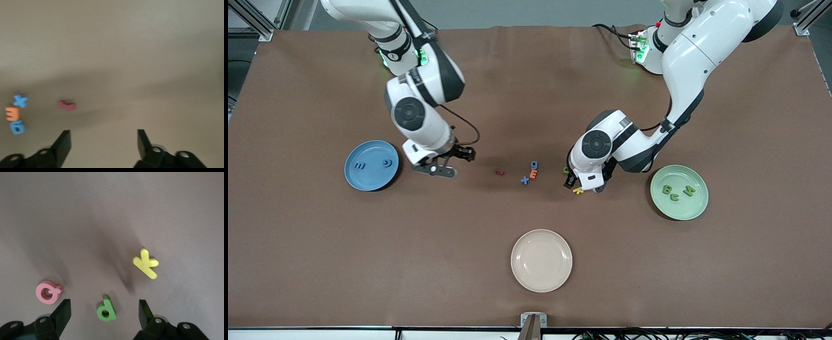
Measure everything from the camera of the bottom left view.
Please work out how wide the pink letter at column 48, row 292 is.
33 millimeters
